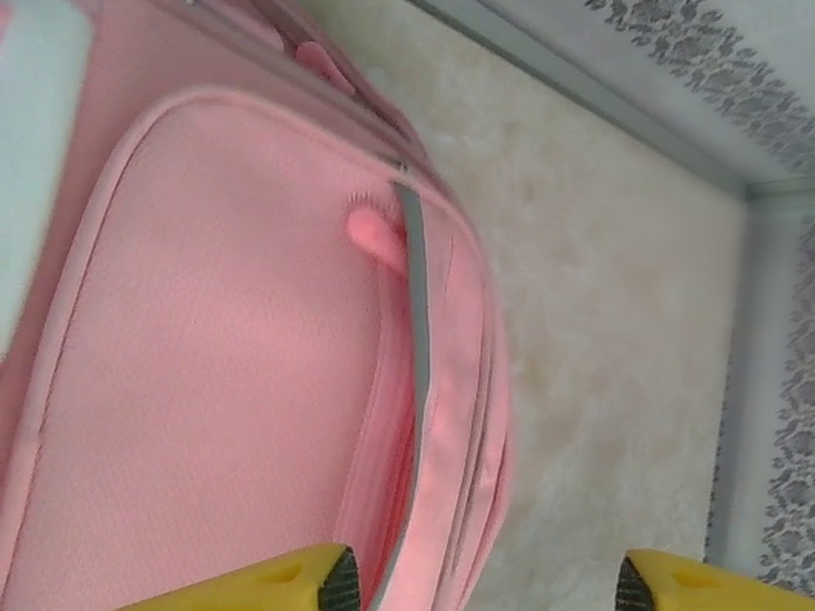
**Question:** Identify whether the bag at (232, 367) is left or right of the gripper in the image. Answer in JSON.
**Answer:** {"answer": "left"}

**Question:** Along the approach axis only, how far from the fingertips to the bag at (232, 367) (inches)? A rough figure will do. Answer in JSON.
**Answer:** {"answer_in": 4}

